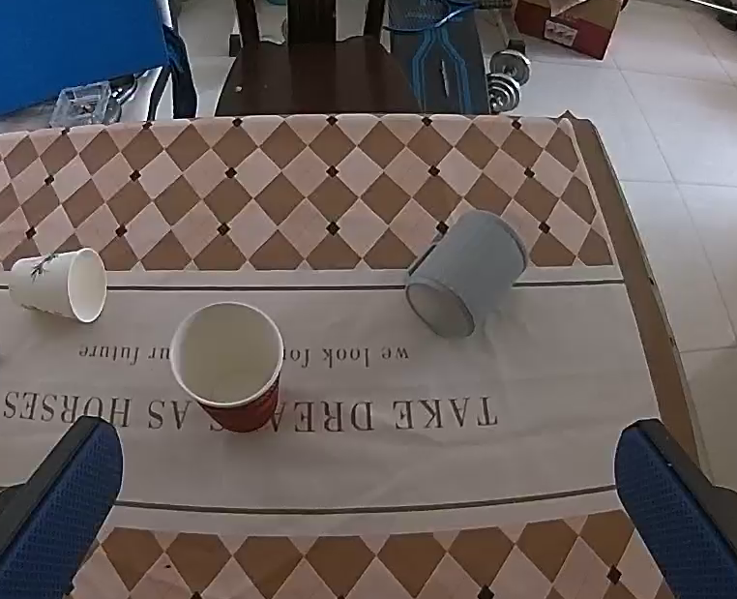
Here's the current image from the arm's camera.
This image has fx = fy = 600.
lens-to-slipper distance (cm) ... not in the image
red cup (x, y) ... (x=229, y=368)
straight-line distance the spot at (x=409, y=479) to the grey mug near (x=467, y=285) (cm) ... 17.8
